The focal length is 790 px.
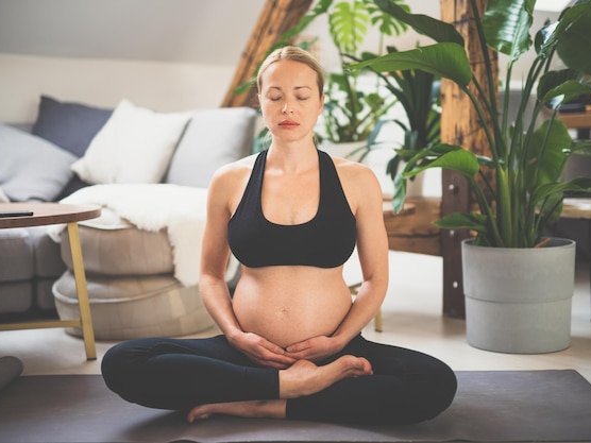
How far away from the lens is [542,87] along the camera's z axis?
241cm

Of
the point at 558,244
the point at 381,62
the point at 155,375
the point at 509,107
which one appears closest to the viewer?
the point at 155,375

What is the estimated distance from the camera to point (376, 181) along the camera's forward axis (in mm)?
1899

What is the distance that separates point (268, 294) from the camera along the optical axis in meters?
1.82

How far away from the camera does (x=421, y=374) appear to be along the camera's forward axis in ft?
5.77

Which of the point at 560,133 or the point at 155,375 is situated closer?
the point at 155,375

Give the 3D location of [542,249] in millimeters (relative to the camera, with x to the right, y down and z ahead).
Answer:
(771, 86, 2474)

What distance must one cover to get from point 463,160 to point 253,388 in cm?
102

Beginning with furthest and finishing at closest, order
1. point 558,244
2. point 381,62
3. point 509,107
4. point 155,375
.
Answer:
point 509,107
point 558,244
point 381,62
point 155,375

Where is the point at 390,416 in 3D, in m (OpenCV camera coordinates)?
(0.21, 0.43, 1.75)

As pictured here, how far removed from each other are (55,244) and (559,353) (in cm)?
182

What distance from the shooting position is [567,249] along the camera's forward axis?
252 centimetres

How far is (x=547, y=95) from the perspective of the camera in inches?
90.9

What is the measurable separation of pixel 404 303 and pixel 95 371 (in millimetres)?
1435

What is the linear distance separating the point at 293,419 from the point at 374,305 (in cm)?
32

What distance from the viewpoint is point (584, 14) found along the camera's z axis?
2244 mm

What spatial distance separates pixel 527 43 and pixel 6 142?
2.34m

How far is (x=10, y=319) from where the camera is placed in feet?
9.88

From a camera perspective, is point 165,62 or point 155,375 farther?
point 165,62

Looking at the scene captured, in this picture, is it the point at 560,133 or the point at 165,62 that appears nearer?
the point at 560,133

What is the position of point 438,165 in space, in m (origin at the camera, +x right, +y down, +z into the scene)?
(0.42, -0.17, 2.34)

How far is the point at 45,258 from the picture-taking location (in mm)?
2932

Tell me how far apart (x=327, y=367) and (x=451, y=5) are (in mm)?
1691
